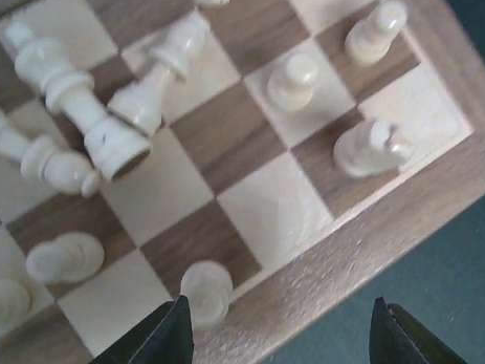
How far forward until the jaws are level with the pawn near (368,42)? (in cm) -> approximately 7.6 cm
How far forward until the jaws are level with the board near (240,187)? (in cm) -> approximately 5.6 cm
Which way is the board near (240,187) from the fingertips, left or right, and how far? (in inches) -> left by 0.6 in
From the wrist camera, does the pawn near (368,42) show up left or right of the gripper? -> right
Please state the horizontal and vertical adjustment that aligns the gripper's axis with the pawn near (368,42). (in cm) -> right by 2.8 cm, up by 5.4 cm
